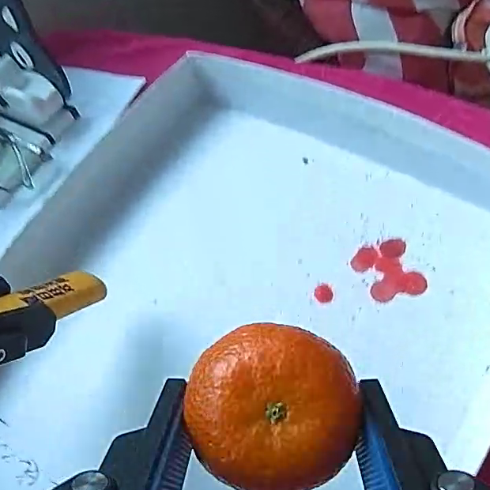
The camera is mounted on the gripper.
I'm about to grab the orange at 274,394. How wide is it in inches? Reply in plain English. The physical width of the orange at 274,394 comes out to 1.6 inches.
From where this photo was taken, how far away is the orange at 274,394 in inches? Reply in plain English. From where the picture was taken, the orange at 274,394 is about 3.9 inches away.
